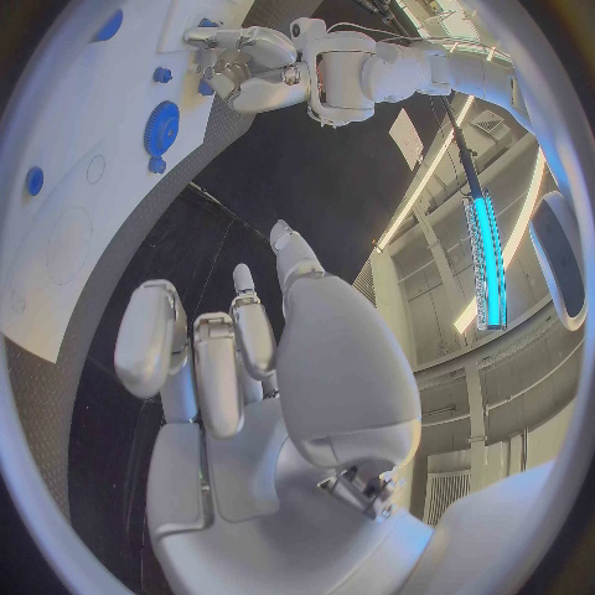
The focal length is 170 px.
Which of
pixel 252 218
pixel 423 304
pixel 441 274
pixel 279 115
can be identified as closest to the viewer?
pixel 279 115

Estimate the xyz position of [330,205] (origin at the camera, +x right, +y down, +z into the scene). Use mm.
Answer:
(238, -457, 968)

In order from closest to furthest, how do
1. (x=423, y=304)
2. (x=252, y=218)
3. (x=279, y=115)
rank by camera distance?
1. (x=279, y=115)
2. (x=252, y=218)
3. (x=423, y=304)

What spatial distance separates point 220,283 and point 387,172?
117.1cm

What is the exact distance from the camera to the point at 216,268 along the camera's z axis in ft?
2.544

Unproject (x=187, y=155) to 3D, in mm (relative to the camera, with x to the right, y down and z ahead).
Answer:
(-202, -219, 243)

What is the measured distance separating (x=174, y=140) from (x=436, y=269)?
3.325 metres

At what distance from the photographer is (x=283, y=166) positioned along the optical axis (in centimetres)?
81.8

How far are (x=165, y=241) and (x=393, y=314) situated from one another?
8.260 ft

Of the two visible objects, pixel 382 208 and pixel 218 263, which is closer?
pixel 218 263

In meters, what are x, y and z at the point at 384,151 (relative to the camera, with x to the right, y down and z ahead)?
(0.599, -0.750, 0.829)

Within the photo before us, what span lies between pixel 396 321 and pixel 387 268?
757 mm

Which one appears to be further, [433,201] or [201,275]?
[433,201]

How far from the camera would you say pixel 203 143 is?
277 millimetres

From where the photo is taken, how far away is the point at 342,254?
115.8cm

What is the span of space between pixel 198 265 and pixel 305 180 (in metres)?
0.687

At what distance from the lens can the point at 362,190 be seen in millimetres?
943

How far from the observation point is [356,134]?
77.3cm

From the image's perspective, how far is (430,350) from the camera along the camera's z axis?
204.0cm

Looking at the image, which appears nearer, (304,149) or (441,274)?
(304,149)

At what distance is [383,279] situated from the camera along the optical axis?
224.8cm

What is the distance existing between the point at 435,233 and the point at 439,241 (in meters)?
0.583

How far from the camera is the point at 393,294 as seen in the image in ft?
7.526
